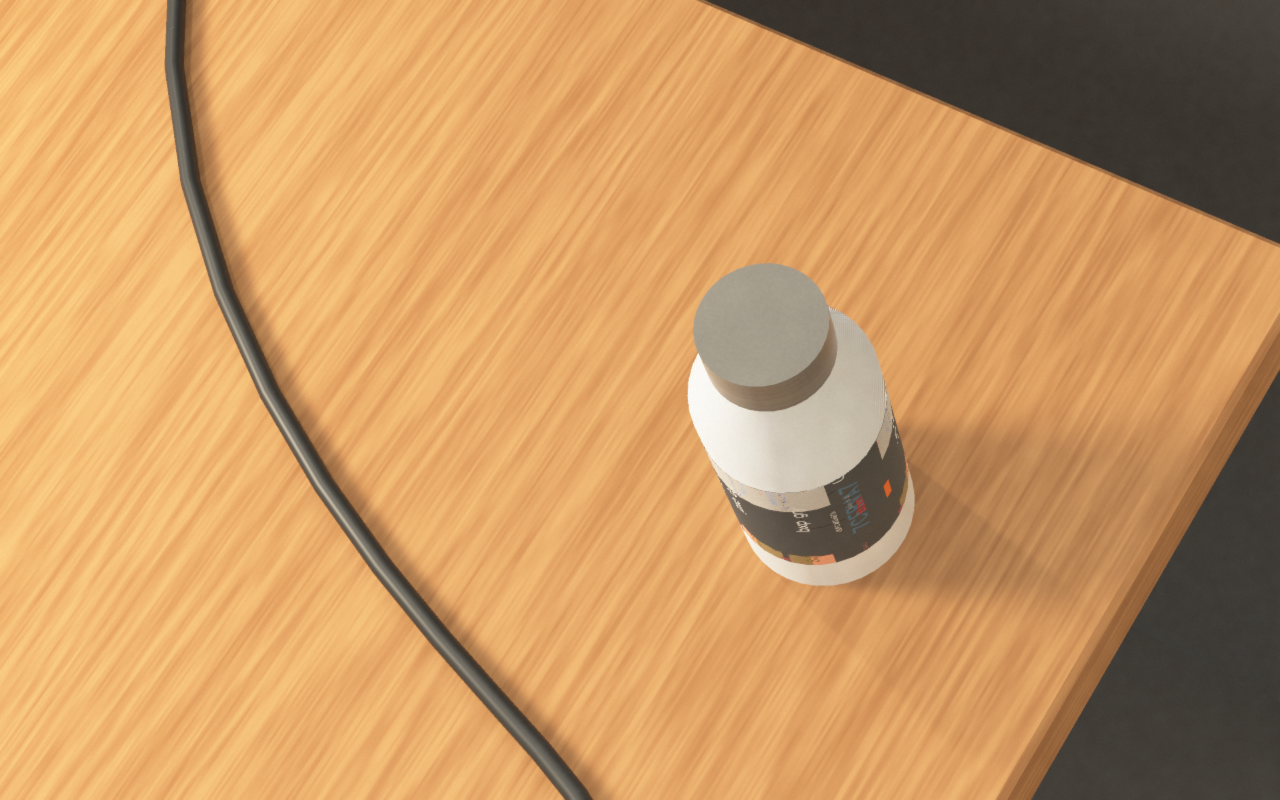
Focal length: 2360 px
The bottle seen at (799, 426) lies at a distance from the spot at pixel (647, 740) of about 107mm.
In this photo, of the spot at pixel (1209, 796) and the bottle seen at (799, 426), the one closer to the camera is the bottle seen at (799, 426).
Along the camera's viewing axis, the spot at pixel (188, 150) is 686mm out.
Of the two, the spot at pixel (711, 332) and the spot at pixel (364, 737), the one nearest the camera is the spot at pixel (711, 332).
